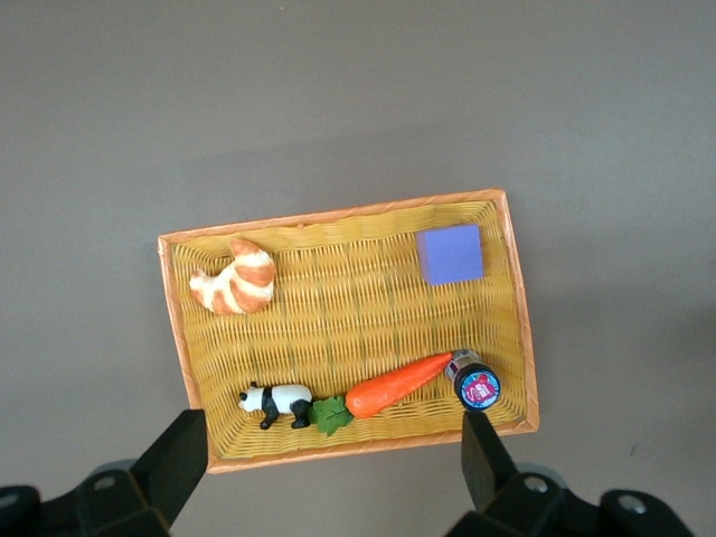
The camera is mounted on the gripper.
(1) depth of pixel (78, 223)
A rough figure will do.
Solution: About 55 centimeters
(2) Looking at this photo, what's the depth of pixel (189, 56)? A rough figure will do.
Solution: About 53 centimeters
(3) How far is pixel (78, 223) located from pixel (271, 154)? A rough figure will do.
Solution: About 26 centimeters
(4) How long would a straight line from pixel (280, 412) to pixel (95, 429) be? A rough figure will do.
Solution: About 25 centimeters
(5) Determine the distance from pixel (189, 56) to pixel (298, 395). A rough figure will do.
Solution: About 44 centimeters
(6) So how far away from us is pixel (298, 395) in this picture? A rough figure will do.
Solution: About 53 centimeters
(7) Where along the depth axis is pixel (280, 412), counting from the camera? A rough figure will do.
Solution: About 53 centimeters
(8) Need depth of pixel (95, 429) from the camera. A rough figure will do.
Solution: About 57 centimeters
